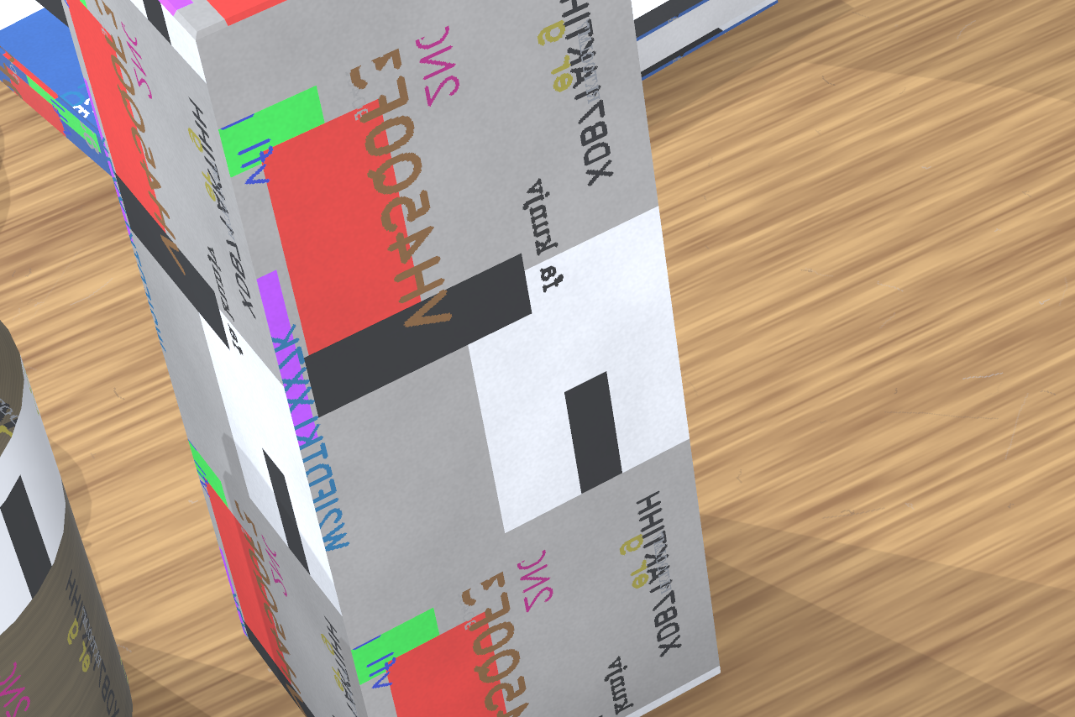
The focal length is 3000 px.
**Question:** Camera-wise, point (994, 159) or point (615, 471), which is closer?
**Answer:** point (615, 471)

**Question:** What is the depth value of point (505, 440)? Round it.
**Answer:** 53cm

**Question:** Report the depth value at point (562, 197). Round it.
**Answer:** 50cm

**Question:** What depth would a depth sensor at the camera report for point (962, 250)? Round it.
**Answer:** 68cm

